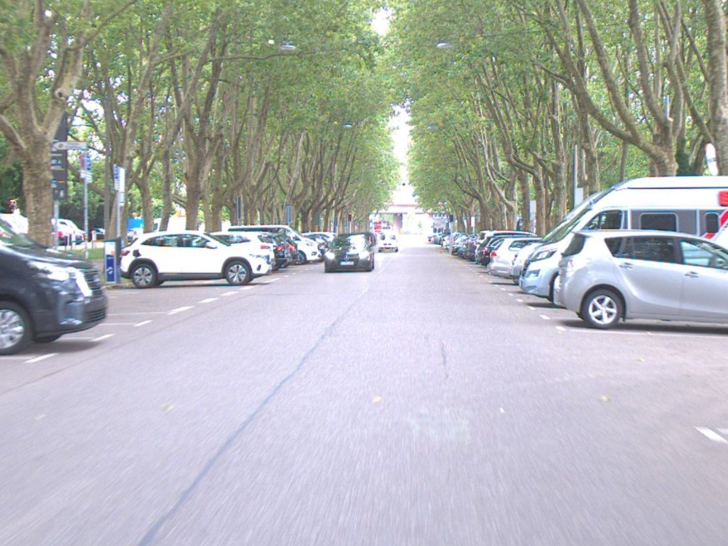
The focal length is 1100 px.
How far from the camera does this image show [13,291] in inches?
574

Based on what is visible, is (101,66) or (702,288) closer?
(702,288)

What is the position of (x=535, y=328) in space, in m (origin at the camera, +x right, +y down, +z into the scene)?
(2.76, 0.85, 17.60)

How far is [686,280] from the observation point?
1783cm

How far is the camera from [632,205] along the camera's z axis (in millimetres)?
22566

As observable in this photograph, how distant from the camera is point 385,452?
25.8ft

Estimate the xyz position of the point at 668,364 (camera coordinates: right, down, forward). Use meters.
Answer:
(3.73, 1.06, 13.27)

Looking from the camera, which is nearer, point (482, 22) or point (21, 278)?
point (21, 278)

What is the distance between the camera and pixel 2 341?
47.8 ft

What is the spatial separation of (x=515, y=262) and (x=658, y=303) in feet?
35.1

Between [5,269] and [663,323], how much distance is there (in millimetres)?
11051

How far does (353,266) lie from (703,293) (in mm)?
26233

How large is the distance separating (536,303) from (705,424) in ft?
48.5

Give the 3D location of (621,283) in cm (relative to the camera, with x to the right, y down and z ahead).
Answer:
(423, 17, 1788)

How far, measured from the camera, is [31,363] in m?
13.7

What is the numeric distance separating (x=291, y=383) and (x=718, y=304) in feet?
30.0

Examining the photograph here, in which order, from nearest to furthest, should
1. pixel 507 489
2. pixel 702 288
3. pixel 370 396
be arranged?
pixel 507 489 → pixel 370 396 → pixel 702 288

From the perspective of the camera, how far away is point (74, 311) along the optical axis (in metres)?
14.7

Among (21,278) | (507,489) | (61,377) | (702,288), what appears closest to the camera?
(507,489)

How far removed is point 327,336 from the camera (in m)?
16.3

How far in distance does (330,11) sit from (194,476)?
137 ft

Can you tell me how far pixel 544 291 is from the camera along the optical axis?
74.8ft

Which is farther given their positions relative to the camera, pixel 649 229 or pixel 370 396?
pixel 649 229
